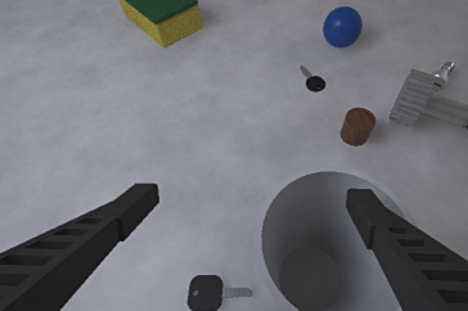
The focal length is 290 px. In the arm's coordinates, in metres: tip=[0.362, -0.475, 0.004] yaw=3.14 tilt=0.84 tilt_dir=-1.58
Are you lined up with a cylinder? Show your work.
Cylinder: at (358, 126)
Where the gripper would land, going straight down: (258, 252)
Offset right in the picture: about 0.081 m
Offset up in the picture: about 0.101 m
Picture right, in the arm's axes = (cos(yaw), sin(yaw)) = (cos(3.14), sin(3.14)) = (-1.000, 0.002)
Picture up, in the arm's axes = (-sin(yaw), cos(yaw)) = (-0.002, -1.000)
Move = offset right * picture right + offset up * picture up = 0.081 * (-1.000, 0.002) + 0.101 * (-0.002, -1.000) = (-0.081, -0.101) m
Target = tip + move = (0.362, -0.475) + (-0.081, -0.101) = (0.281, -0.576) m
Length of the move = sqrt((-0.081)^2 + (-0.101)^2) = 0.129 m
Lined up (within 0.02 m)? 0.129 >= 0.02, so no
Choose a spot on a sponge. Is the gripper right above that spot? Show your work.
Sponge: at (160, 8)
Where the gripper would land, going straight down: (258, 252)
Offset right in the picture: about -0.119 m
Offset up in the picture: about 0.250 m
Picture right, in the arm's axes = (cos(yaw), sin(yaw)) = (cos(3.14), sin(3.14)) = (-1.000, 0.002)
Picture up, in the arm's axes = (-sin(yaw), cos(yaw)) = (-0.002, -1.000)
Move = offset right * picture right + offset up * picture up = -0.119 * (-1.000, 0.002) + 0.250 * (-0.002, -1.000) = (0.118, -0.250) m
Target = tip + move = (0.362, -0.475) + (0.118, -0.250) = (0.480, -0.725) m
Length of the move = sqrt(0.118^2 + (-0.250)^2) = 0.276 m
Lined up (within 0.02 m)? 0.276 >= 0.02, so no
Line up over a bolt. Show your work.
Bolt: at (458, 113)
Where the gripper would land, going straight down: (258, 252)
Offset right in the picture: about 0.164 m
Offset up in the picture: about 0.112 m
Picture right, in the arm's axes = (cos(yaw), sin(yaw)) = (cos(3.14), sin(3.14)) = (-1.000, 0.002)
Picture up, in the arm's axes = (-sin(yaw), cos(yaw)) = (-0.002, -1.000)
Move = offset right * picture right + offset up * picture up = 0.164 * (-1.000, 0.002) + 0.112 * (-0.002, -1.000) = (-0.164, -0.112) m
Target = tip + move = (0.362, -0.475) + (-0.164, -0.112) = (0.198, -0.587) m
Length of the move = sqrt((-0.164)^2 + (-0.112)^2) = 0.199 m
Already lined up (within 0.02 m)? 0.199 >= 0.02, so no
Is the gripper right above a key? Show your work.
Key: at (211, 293)
Where the gripper would land, going straight down: (258, 252)
Offset right in the picture: about -0.030 m
Offset up in the picture: about -0.029 m
Picture right, in the arm's axes = (cos(yaw), sin(yaw)) = (cos(3.14), sin(3.14)) = (-1.000, 0.002)
Picture up, in the arm's axes = (-sin(yaw), cos(yaw)) = (-0.002, -1.000)
Move = offset right * picture right + offset up * picture up = -0.030 * (-1.000, 0.002) + (-0.029) * (-0.002, -1.000) = (0.030, 0.029) m
Target = tip + move = (0.362, -0.475) + (0.030, 0.029) = (0.392, -0.446) m
Length of the move = sqrt(0.030^2 + 0.029^2) = 0.042 m
Lined up (within 0.02 m)? 0.042 >= 0.02, so no
